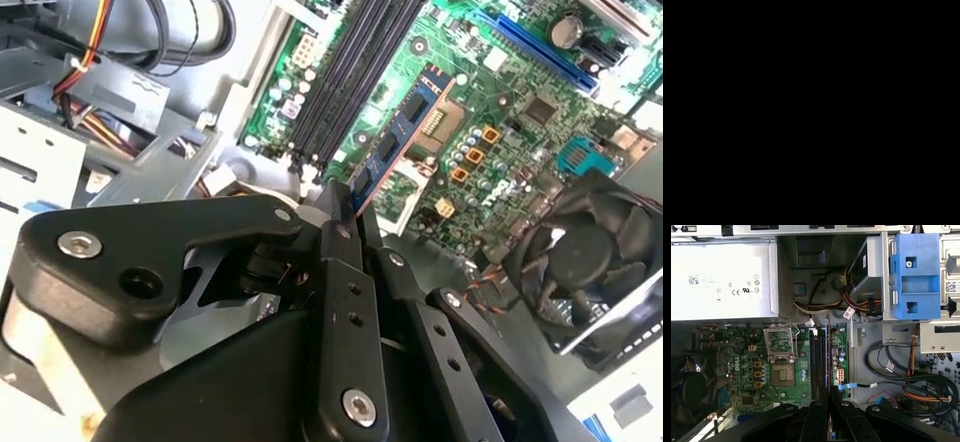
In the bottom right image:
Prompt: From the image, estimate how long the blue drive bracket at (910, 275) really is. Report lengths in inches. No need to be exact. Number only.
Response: 3

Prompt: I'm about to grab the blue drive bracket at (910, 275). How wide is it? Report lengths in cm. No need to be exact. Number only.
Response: 5

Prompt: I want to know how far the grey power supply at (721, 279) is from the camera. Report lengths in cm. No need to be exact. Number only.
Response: 18

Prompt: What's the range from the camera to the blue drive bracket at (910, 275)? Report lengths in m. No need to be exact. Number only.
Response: 0.17

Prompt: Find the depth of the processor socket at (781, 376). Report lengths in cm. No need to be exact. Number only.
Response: 33

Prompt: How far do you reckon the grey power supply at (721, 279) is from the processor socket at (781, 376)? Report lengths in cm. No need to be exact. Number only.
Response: 20

